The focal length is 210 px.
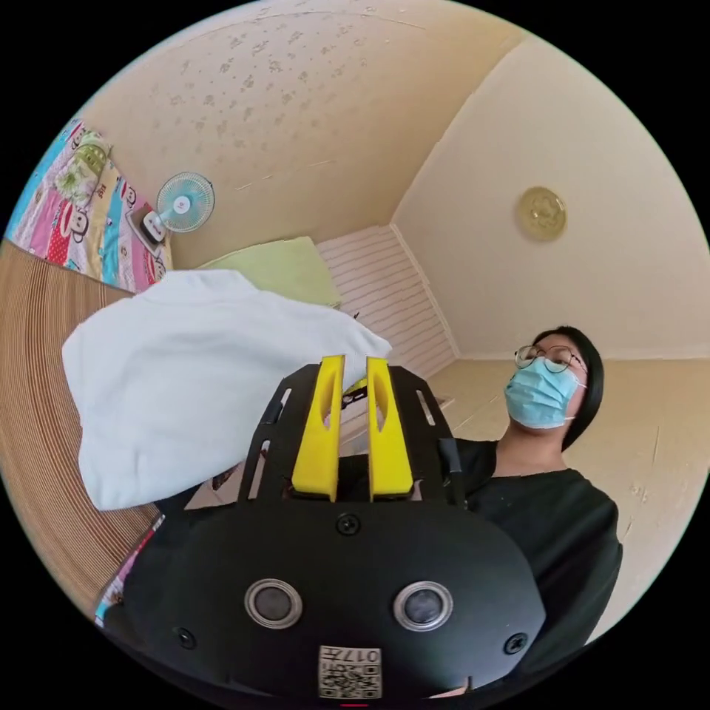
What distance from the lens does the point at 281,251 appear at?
2.30 metres

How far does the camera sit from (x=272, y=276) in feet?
7.37
